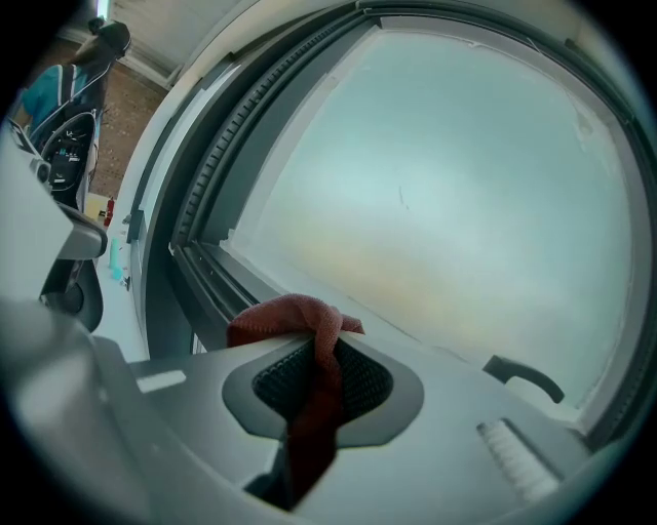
* **camera range to the spot at pixel column 292, row 248 (centimeters):** 19.4
* **the spot at pixel column 213, row 316 camera depth (centimeters):** 12.0
* **depth order the spot at pixel column 357, row 115 vs the spot at pixel column 358, row 345 - farther:** spot at pixel column 357, row 115
* **distance camera to the spot at pixel column 432, row 347 (centimeters):** 12.1
